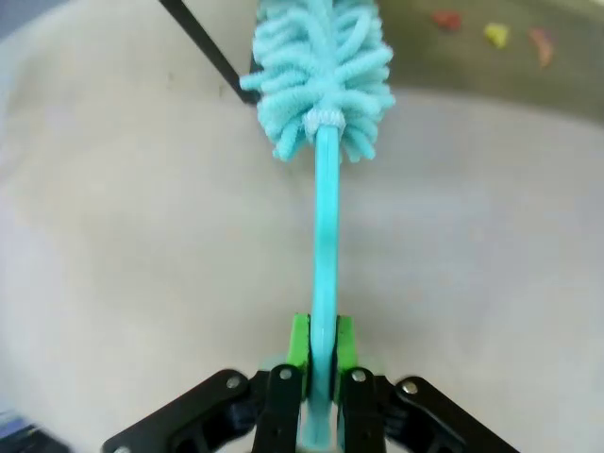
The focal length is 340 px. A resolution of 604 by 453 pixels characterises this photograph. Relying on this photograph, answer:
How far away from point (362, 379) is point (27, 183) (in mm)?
436

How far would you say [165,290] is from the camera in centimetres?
28.2

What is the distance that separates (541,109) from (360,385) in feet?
0.930

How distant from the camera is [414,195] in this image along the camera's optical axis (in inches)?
9.88

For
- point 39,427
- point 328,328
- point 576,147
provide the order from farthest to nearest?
point 39,427 > point 576,147 > point 328,328

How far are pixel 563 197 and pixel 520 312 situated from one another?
0.105 meters

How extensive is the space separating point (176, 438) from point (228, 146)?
0.240 meters

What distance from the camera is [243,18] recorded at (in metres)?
0.281

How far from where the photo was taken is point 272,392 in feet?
0.310

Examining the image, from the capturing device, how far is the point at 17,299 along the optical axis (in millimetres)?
321

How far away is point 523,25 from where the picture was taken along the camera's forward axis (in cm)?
23.5

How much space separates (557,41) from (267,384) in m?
0.381

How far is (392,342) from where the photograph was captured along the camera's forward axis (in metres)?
0.250

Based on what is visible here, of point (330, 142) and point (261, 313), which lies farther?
point (261, 313)

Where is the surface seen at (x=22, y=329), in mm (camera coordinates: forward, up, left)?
(319, -122, 359)

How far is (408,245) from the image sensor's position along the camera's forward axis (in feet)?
0.822

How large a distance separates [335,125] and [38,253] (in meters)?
0.377

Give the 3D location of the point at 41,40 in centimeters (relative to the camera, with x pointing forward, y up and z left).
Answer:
(33.6, 28.9, 38.5)

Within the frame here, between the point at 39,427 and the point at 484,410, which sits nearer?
the point at 484,410

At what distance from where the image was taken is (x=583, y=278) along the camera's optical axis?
0.727 ft

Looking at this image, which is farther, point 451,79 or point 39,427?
point 39,427

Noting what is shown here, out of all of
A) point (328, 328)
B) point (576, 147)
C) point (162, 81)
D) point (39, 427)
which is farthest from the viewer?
point (39, 427)

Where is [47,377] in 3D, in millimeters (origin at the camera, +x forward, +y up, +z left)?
(310, -176, 313)
